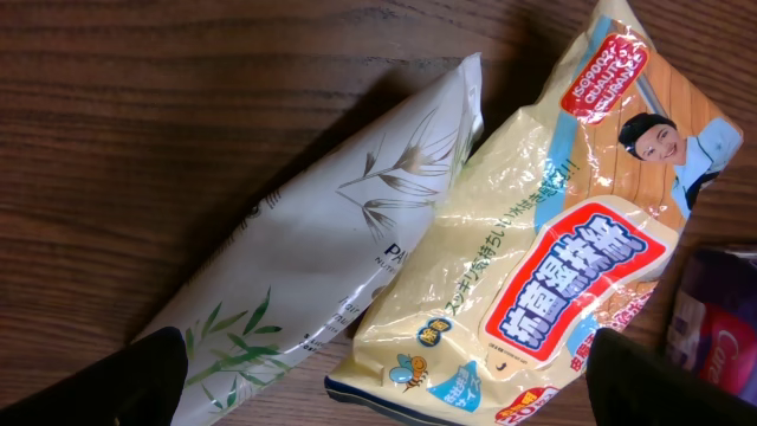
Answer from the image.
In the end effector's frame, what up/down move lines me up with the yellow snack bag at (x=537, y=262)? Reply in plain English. The TCP, moving up or down in the tool frame to center on the yellow snack bag at (x=537, y=262), needs to go 0.021 metres down.
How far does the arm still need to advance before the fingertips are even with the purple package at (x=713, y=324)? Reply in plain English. The remaining forward travel before the fingers are even with the purple package at (x=713, y=324) is 0.092 metres.
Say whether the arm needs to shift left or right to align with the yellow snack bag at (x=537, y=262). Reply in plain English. In this image, the yellow snack bag at (x=537, y=262) sits on the gripper's right.
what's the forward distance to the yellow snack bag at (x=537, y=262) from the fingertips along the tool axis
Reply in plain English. Depth-wise, along the approach, the yellow snack bag at (x=537, y=262) lies in front of the fingers by 0.073 metres.
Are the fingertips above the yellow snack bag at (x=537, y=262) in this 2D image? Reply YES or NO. NO.
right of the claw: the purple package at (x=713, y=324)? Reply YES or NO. YES
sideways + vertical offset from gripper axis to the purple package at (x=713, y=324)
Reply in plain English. The sideways and vertical offset from the gripper's axis to the purple package at (x=713, y=324) is 0.186 metres right and 0.076 metres down.
